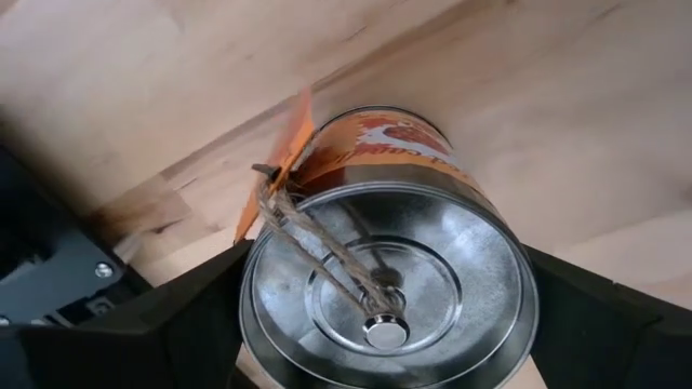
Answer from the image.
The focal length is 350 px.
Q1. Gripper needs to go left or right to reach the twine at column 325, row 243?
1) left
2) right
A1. 1

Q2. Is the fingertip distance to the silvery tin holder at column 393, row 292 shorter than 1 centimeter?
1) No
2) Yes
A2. 1

